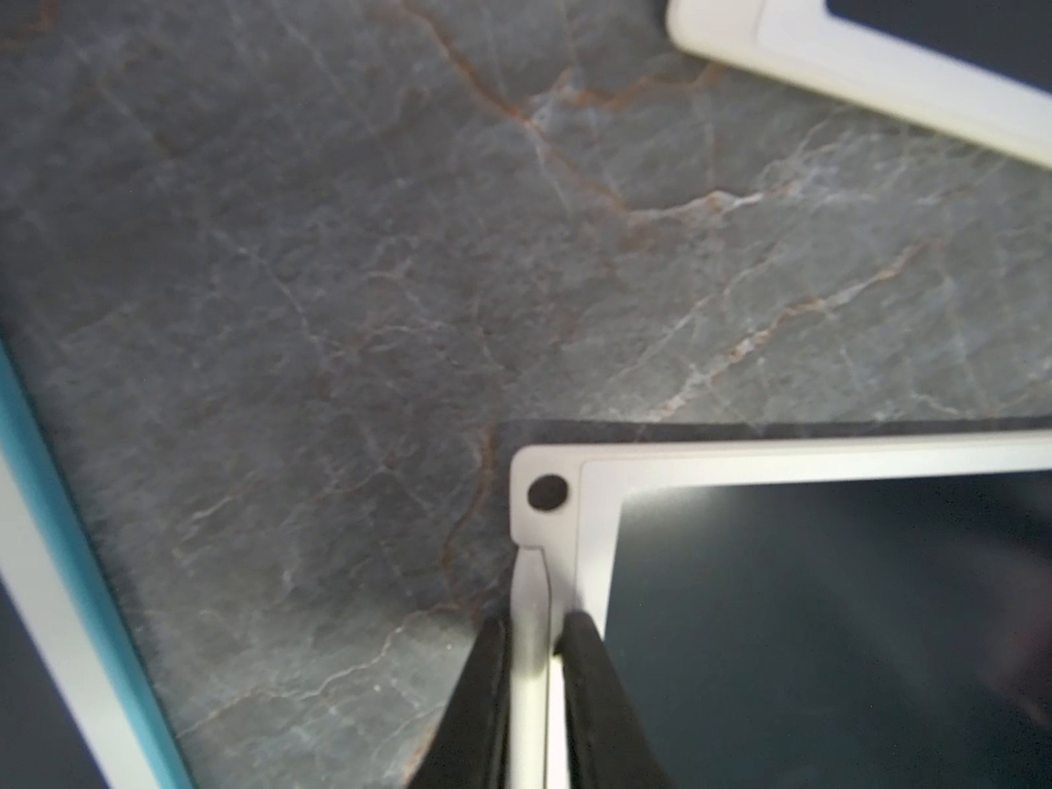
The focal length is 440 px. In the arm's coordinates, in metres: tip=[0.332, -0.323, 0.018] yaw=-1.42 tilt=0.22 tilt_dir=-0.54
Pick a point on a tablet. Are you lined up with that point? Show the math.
Tablet: pixel (940, 639)
Going straight down, the gripper lands at: (524, 638)
Offset right in the picture ≈ 0.104 m
Offset up in the picture ≈ -0.011 m
Picture right, in the arm's axes = (cos(yaw), sin(yaw)) = (cos(-1.42), sin(-1.42)) = (0.150, -0.989)
Picture up, in the arm's axes = (-sin(yaw), cos(yaw)) = (0.989, 0.150)
Move = offset right * picture right + offset up * picture up = 0.104 * (0.150, -0.989) + (-0.011) * (0.989, 0.150) = (0.005, -0.105) m
Target = tip + move = (0.332, -0.323) + (0.005, -0.105) = (0.337, -0.428) m
Length of the move = sqrt(0.005^2 + (-0.105)^2) = 0.105 m
Lined up (within 0.02 m)? 0.105 >= 0.02, so no
